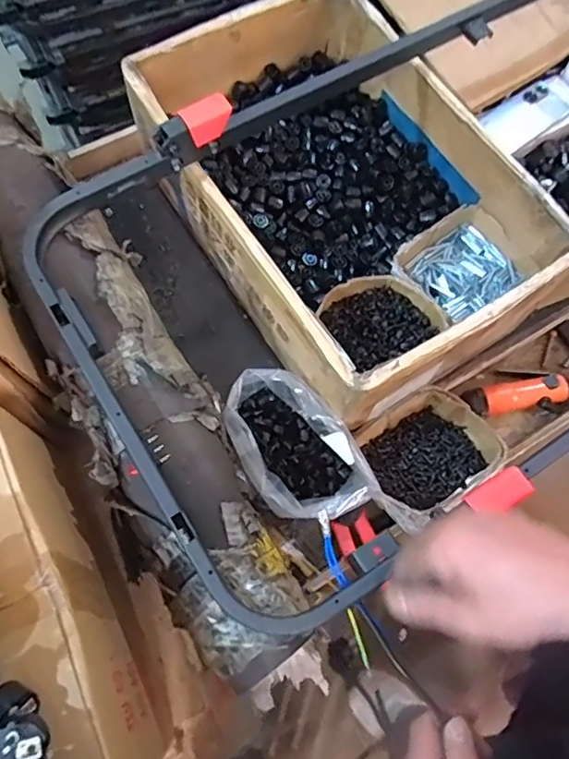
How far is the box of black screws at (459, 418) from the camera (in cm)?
72.5
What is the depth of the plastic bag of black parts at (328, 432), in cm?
68.8
